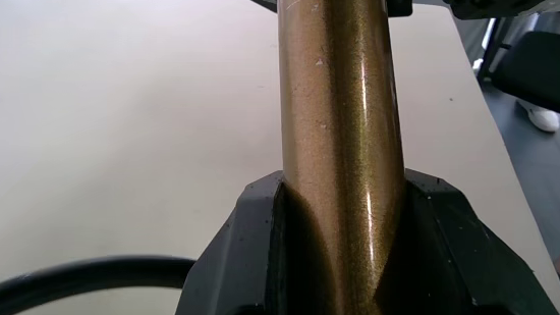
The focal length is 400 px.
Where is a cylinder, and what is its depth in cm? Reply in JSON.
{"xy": [341, 146], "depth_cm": 8.0}
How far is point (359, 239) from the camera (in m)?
0.074
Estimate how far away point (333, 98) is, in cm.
8.4
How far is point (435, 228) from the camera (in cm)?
6.7
